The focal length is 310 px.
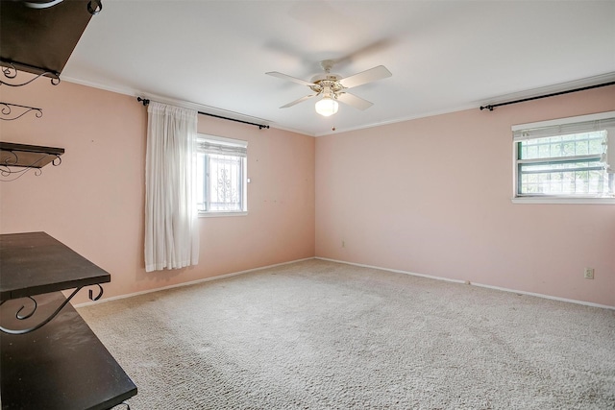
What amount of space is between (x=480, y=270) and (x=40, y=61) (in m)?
4.65

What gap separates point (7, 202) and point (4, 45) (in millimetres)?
2977

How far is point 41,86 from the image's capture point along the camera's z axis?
3.05m

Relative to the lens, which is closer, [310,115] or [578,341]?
[578,341]

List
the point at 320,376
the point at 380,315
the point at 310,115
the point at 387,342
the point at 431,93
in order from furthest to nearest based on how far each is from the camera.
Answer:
the point at 310,115 → the point at 431,93 → the point at 380,315 → the point at 387,342 → the point at 320,376

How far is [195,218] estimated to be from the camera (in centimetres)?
411

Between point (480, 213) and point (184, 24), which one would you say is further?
point (480, 213)

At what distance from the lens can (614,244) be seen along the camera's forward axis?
3252 mm

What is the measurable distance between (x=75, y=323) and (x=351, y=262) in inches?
184

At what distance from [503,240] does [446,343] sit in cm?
212

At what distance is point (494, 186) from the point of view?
3.96m

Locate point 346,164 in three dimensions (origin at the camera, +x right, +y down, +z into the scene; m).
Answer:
(0.71, -0.73, 5.55)

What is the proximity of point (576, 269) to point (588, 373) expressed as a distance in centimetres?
186

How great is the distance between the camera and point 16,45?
0.81m

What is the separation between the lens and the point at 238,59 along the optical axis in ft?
9.18

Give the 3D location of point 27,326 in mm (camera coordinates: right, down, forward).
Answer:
(-1060, 462, 1158)

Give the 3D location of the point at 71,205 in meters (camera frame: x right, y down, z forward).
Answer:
(-2.50, 0.01, 3.24)

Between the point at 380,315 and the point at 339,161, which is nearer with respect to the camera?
the point at 380,315

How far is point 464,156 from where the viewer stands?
4.21 metres

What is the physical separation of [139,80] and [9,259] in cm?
305

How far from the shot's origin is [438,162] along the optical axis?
14.6ft

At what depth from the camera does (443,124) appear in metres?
4.40

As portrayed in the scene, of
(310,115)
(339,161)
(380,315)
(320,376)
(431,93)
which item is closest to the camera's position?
(320,376)
